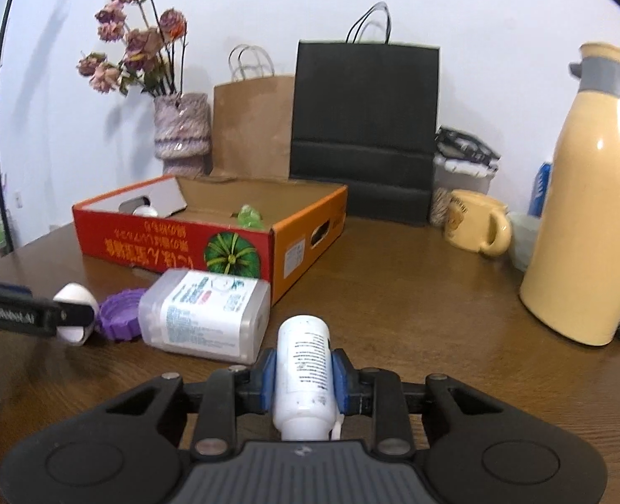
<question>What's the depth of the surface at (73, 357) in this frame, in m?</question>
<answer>0.182 metres</answer>
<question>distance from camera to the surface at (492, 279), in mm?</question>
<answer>344 millimetres</answer>
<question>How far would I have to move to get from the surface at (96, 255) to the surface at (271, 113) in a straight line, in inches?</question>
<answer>16.5 inches</answer>
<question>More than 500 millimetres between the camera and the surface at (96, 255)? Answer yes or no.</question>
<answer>No</answer>
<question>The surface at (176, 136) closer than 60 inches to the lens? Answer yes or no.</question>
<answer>Yes</answer>
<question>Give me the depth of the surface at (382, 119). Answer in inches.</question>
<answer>19.0 inches</answer>
